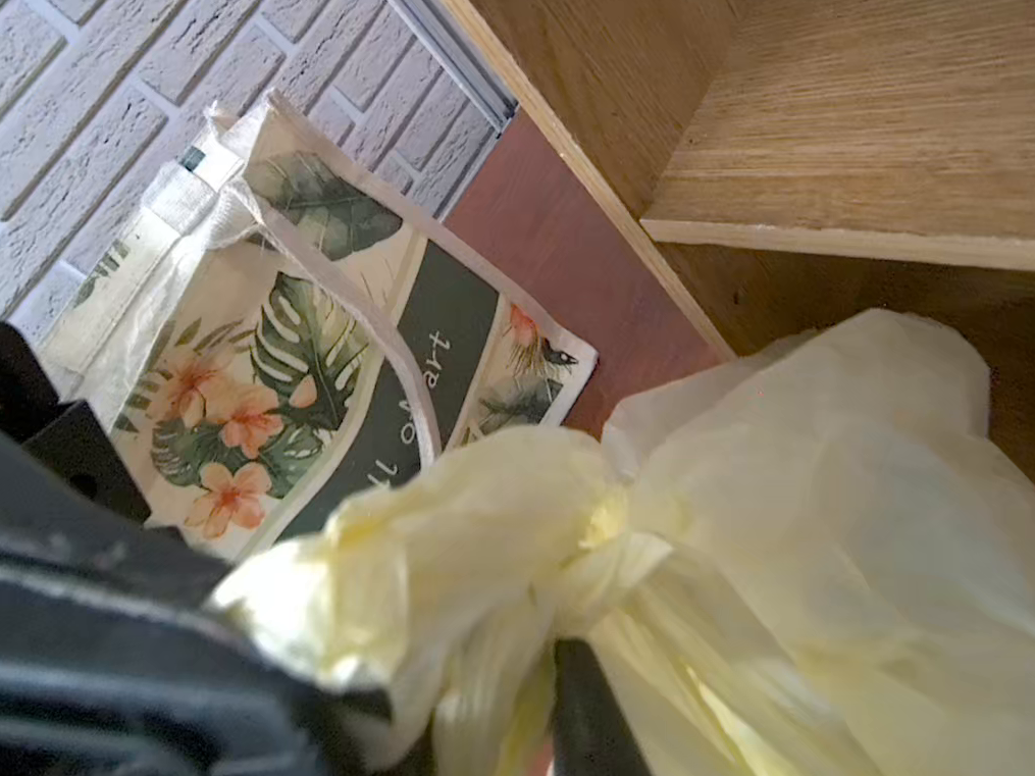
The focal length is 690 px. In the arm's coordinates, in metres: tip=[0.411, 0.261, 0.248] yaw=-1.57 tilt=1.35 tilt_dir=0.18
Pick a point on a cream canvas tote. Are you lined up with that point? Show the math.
Cream canvas tote: at (299, 327)
Spot straight below the gripper: (486, 681)
Offset right in the picture ≈ -0.146 m
Offset up in the picture ≈ 0.186 m
Picture right, in the arm's axes = (cos(yaw), sin(yaw)) = (cos(-1.57), sin(-1.57)) = (0.001, -1.000)
Picture up, in the arm's axes = (-sin(yaw), cos(yaw)) = (1.000, 0.001)
Move = offset right × picture right + offset up × picture up = -0.146 × (0.001, -1.000) + 0.186 × (1.000, 0.001) = (0.186, 0.146) m
New position = tip + move = (0.411, 0.261) + (0.186, 0.146) = (0.597, 0.407) m
Distance to move = √(0.186² + 0.146²) = 0.236 m
Lined up (within 0.02 m)? 0.236 ≥ 0.02, so no
